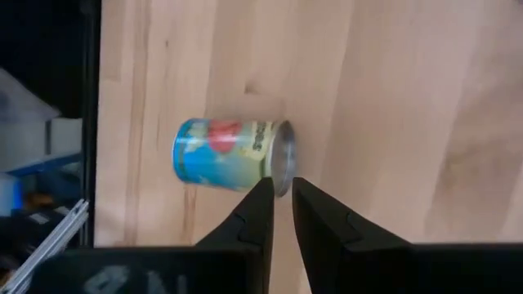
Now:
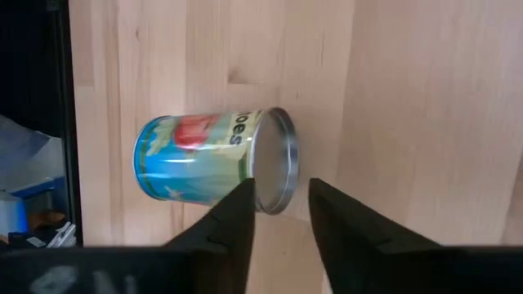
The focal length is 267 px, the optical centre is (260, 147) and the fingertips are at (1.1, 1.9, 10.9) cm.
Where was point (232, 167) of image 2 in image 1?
[254, 166]
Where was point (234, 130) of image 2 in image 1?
[255, 138]
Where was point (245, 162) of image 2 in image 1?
[264, 163]
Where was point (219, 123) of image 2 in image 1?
[243, 132]
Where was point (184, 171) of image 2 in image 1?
[216, 166]
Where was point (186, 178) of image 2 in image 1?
[217, 171]
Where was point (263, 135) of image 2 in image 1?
[277, 141]
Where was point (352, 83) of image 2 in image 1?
[340, 103]
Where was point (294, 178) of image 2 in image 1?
[292, 172]
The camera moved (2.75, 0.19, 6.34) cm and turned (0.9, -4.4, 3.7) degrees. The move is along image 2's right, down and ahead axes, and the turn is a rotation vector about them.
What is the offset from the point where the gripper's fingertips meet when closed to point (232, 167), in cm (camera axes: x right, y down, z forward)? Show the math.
In image 1: (254, 166)
Lens distortion: small
With the camera's turn undone = (254, 166) rotated by (-0.9, 4.4, -3.7) degrees = (276, 170)
Disparity in x = 276 − 232 = 44 px
Pixels from centre = 276 − 260 = 16 px
Depth = (focal length × move right − pixels from centre × move ahead) ÷ disparity = (267 × 2.75 − 16 × 6.34) ÷ 44 = (734.25 − 101.44) ÷ 44 = 632.81 ÷ 44 = 14.4 cm
Right of the camera = (x − centre x) × depth ÷ focal length = (232 − 260) × 14.4 ÷ 267 = -1.5 cm
Down from the camera = (y − centre y) × depth ÷ focal length = (167 − 147) × 14.4 ÷ 267 = 1.1 cm
From the fingertips = (right, down, depth) − fingertips = (-1.5, 1.1, 14.4) − (1.1, 1.9, 10.9) = (-2.6, -0.8, 3.5) cm
If I closed now, would that point be between the fingertips? no
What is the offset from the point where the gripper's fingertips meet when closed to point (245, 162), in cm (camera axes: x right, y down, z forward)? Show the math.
In image 1: (264, 163)
Lens distortion: small
With the camera's turn undone = (264, 163) rotated by (-0.9, 4.4, -3.7) degrees = (286, 166)
Disparity in x = 286 − 245 = 41 px
Pixels from centre = 286 − 260 = 26 px
Depth = (focal length × move right − pixels from centre × move ahead) ÷ disparity = (267 × 2.75 − 26 × 6.34) ÷ 41 = (734.25 − 164.84) ÷ 41 = 569.41 ÷ 41 = 13.9 cm
Right of the camera = (x − centre x) × depth ÷ focal length = (245 − 260) × 13.9 ÷ 267 = -0.8 cm
Down from the camera = (y − centre y) × depth ÷ focal length = (162 − 147) × 13.9 ÷ 267 = 0.8 cm
From the fingertips = (right, down, depth) − fingertips = (-0.8, 0.8, 13.9) − (1.1, 1.9, 10.9) = (-1.9, -1.1, 3.0) cm
If I closed now, would that point be between the fingertips? no
